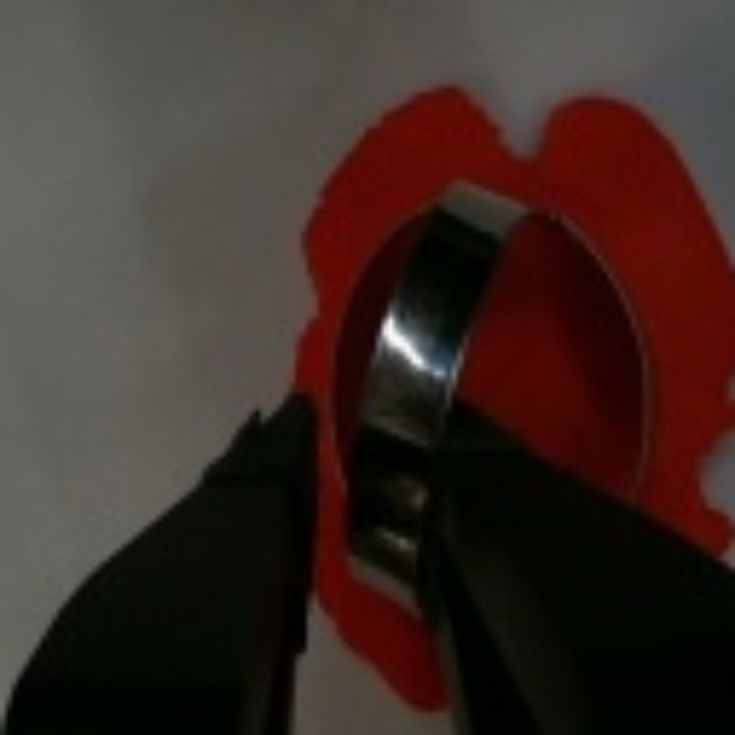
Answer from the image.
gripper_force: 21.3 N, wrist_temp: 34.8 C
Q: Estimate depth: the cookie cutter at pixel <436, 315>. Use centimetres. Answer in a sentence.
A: The cookie cutter at pixel <436, 315> has a depth from the camera of 13.7 cm.
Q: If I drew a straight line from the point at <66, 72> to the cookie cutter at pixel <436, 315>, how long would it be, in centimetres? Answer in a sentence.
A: The vector from the point at <66, 72> to the cookie cutter at pixel <436, 315> has a length of 15.7 cm.
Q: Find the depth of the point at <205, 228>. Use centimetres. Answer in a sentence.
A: The estimated depth of the point at <205, 228> from the camera is 23.7 cm.
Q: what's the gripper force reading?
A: 21.3 N
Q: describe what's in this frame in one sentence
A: A shiny metal ring-shaped band stands over a flat, irregular red piece on a pale surface, with two dark gripper fingers reaching in from the bottom.
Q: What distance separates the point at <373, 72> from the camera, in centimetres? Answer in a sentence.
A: The z-distance from the camera to the point at <373, 72> is 22.2 cm.
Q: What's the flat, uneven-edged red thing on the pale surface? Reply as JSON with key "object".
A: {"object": "flattened red sheet, looks like modelling dough"}
